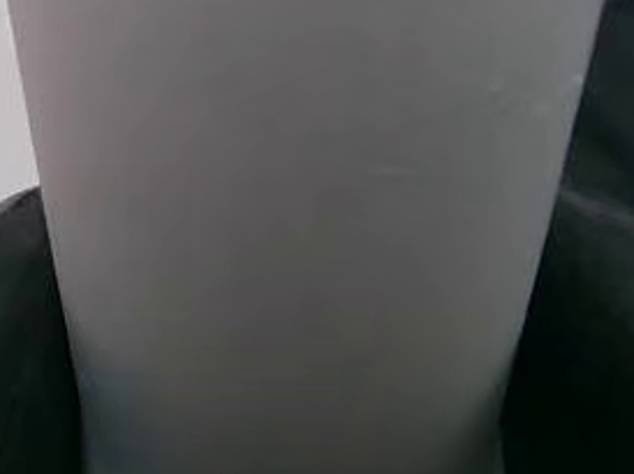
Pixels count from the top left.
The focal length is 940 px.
What distance separates the point at (297, 336) from the leg seen at (308, 35) in inches? Tell me briefly.
Answer:
Looks like 0.8 in.
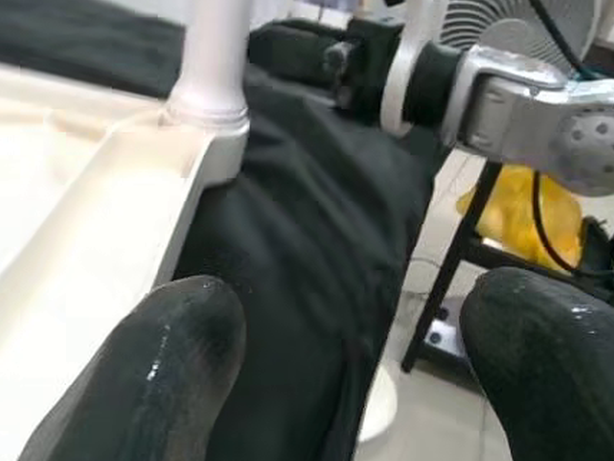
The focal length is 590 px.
What distance separates the point at (542, 457) from the point at (567, 0) in inches? Tell me briefly.
Answer:
Looks like 20.4 in.
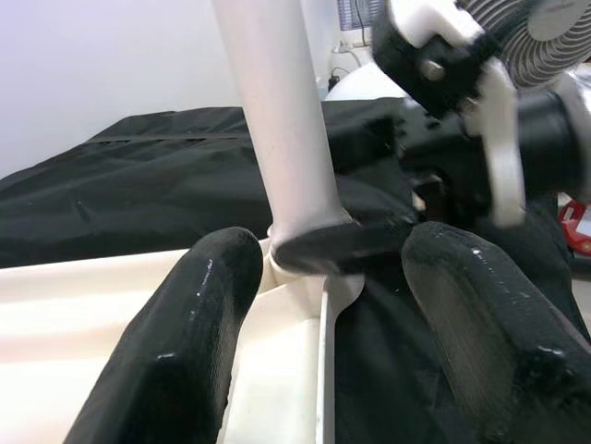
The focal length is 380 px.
What distance separates the point at (420, 283) from the point at (303, 206) in inches? Tell me briefly.
Answer:
Looks like 4.2 in.
